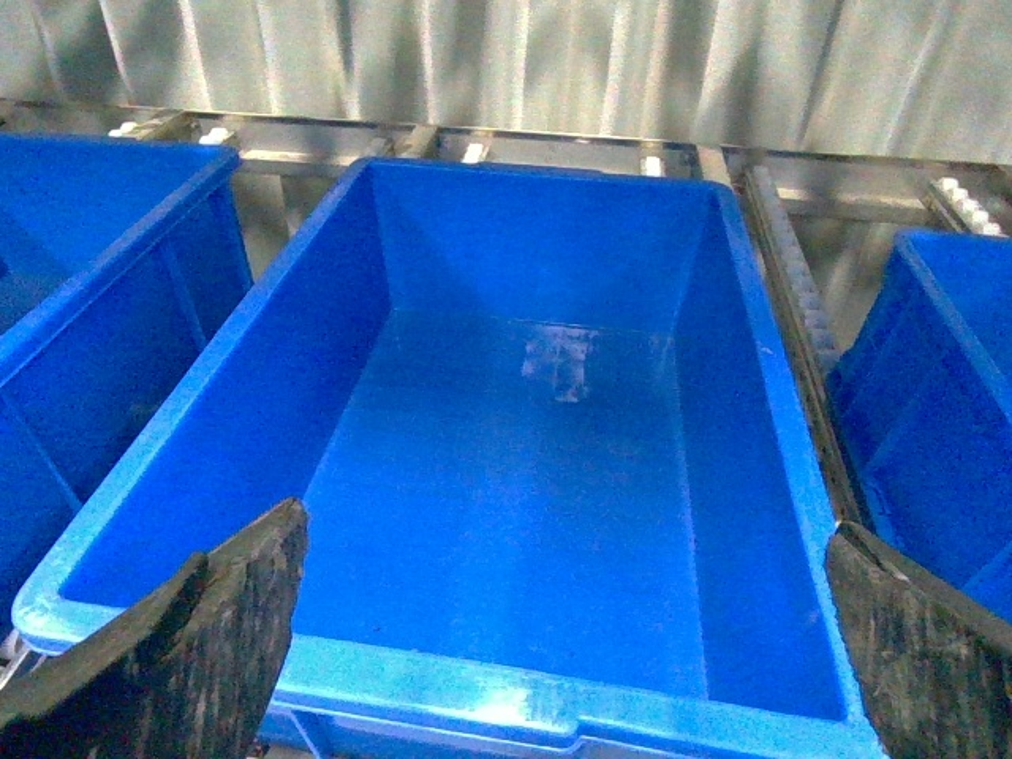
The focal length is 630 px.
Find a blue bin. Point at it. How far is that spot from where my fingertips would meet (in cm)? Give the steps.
Where the fingertips would meet: pixel (560, 519), depth ~ 10.2 cm
Blue bin: pixel (158, 522), depth ~ 31.9 cm
Ahead = object depth - fingertip depth = 31.9 - 10.2 = 21.7 cm
Right of the fingertips ~ -18.6 cm
Down from the fingertips ~ 4.8 cm
Distance = sqrt(ahead**2 + right**2 + down**2) = sqrt(21.7**2 + (-18.6)**2 + 4.8**2) = 29.0 cm
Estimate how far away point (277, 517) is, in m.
0.095
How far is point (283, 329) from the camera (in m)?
0.462
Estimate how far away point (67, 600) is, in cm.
25.5
